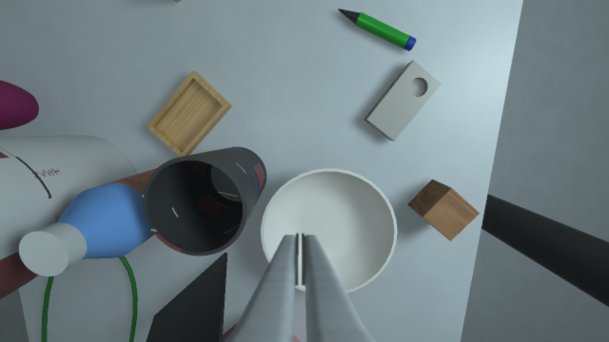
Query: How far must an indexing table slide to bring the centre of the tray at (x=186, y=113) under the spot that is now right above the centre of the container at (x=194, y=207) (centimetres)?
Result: 8.4 cm
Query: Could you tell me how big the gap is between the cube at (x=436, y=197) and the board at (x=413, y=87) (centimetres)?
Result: 6.9 cm
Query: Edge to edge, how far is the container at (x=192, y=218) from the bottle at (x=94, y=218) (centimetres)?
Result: 1.1 cm
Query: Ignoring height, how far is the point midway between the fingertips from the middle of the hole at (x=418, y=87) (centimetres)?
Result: 14.0 cm
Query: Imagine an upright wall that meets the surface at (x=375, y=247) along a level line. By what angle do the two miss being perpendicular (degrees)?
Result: 50 deg
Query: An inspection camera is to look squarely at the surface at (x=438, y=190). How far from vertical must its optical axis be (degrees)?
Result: 90 deg
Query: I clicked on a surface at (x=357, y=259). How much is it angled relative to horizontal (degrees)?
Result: 43 deg
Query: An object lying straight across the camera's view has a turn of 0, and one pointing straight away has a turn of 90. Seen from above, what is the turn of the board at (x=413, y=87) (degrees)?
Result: 53 deg
